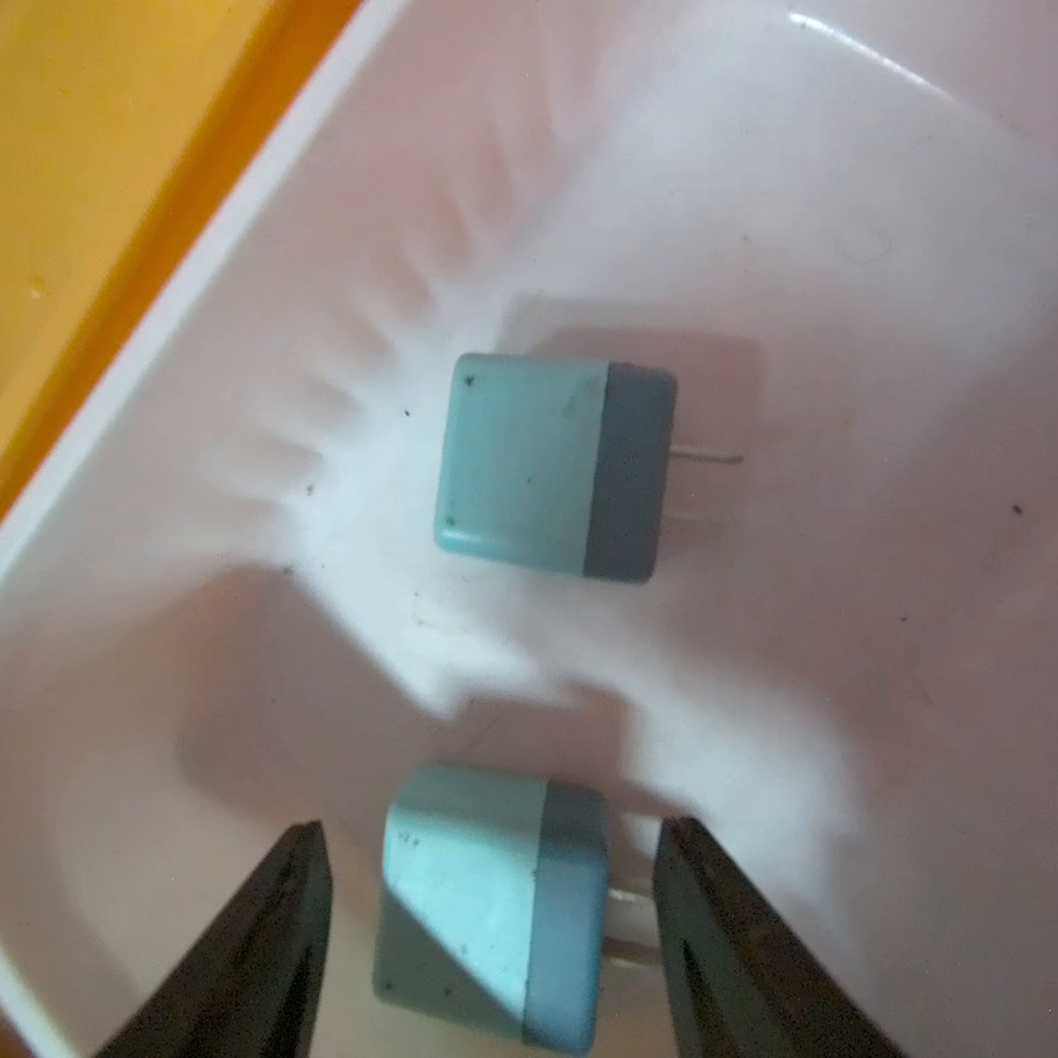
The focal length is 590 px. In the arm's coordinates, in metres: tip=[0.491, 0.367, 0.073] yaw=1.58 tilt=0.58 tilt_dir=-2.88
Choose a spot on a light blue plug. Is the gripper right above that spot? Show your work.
Light blue plug: at (467, 897)
Going straight down, the gripper lands at: (516, 793)
Gap right in the picture ≈ -0.009 m
Gap up in the picture ≈ -0.017 m
Picture right, in the arm's axes = (cos(yaw), sin(yaw)) = (cos(1.58), sin(1.58)) = (-0.009, 1.000)
Picture up, in the arm's axes = (-sin(yaw), cos(yaw)) = (-1.000, -0.009)
Move = gap right × picture right + gap up × picture up = -0.009 × (-0.009, 1.000) + (-0.017) × (-1.000, -0.009) = (0.017, -0.009) m
New position = tip + move = (0.491, 0.367) + (0.017, -0.009) = (0.508, 0.358) m
Length of the move = √(0.017² + (-0.009)²) = 0.019 m
Lined up (within 0.02 m)? 0.019 < 0.02, so yes
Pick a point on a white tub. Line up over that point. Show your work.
White tub: at (948, 275)
Going straight down, the gripper lands at: (516, 793)
Gap right in the picture ≈ 0.094 m
Gap up in the picture ≈ 0.103 m
Picture right, in the arm's axes = (cos(yaw), sin(yaw)) = (cos(1.58), sin(1.58)) = (-0.009, 1.000)
Picture up, in the arm's axes = (-sin(yaw), cos(yaw)) = (-1.000, -0.009)
Move = gap right × picture right + gap up × picture up = 0.094 × (-0.009, 1.000) + 0.103 × (-1.000, -0.009) = (-0.104, 0.093) m
New position = tip + move = (0.491, 0.367) + (-0.104, 0.093) = (0.387, 0.460) m
Length of the move = √((-0.104)² + 0.093²) = 0.140 m
Lined up already (within 0.02 m)? 0.140 ≥ 0.02, so no
